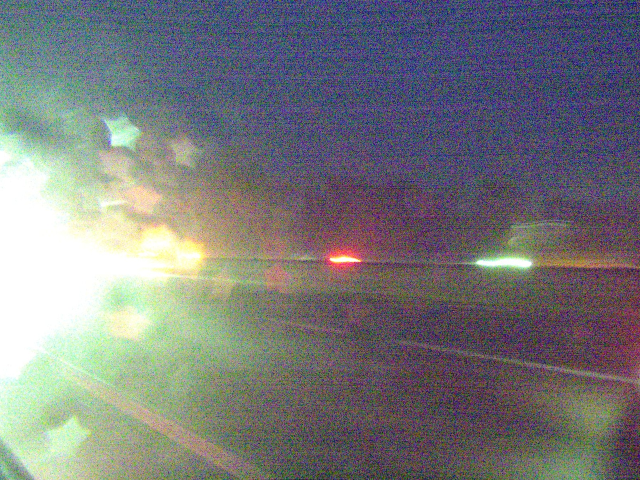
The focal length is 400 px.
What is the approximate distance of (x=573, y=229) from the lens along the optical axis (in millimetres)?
20140

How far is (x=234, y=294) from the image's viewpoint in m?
12.0

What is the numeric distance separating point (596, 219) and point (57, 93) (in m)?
23.0

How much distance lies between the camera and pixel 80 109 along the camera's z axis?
1281 millimetres

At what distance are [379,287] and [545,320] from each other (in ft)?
15.4

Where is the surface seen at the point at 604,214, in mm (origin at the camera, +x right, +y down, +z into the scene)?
(13288, -1160, 19272)

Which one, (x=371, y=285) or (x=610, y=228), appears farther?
(x=610, y=228)

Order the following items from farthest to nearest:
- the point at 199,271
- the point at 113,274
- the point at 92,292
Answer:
the point at 113,274 → the point at 199,271 → the point at 92,292

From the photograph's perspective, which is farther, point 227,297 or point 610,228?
point 610,228

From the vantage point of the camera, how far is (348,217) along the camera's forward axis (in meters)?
72.4

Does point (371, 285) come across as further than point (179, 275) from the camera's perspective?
No

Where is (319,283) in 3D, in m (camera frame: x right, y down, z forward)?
(-0.02, 1.37, 12.96)

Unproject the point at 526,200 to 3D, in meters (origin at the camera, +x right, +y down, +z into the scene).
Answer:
(20.18, -3.73, 40.01)

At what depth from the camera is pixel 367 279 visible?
12014 mm

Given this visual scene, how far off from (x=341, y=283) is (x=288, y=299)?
7.12ft

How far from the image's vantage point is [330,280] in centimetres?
1282

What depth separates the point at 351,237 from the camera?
239 feet

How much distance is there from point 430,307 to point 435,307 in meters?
0.29

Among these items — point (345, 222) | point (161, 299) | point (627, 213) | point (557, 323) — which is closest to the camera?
point (557, 323)

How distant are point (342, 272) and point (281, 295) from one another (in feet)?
7.09

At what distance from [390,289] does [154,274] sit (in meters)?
13.2

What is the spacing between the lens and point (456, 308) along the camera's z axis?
982cm

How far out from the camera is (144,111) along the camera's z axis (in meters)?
1.30
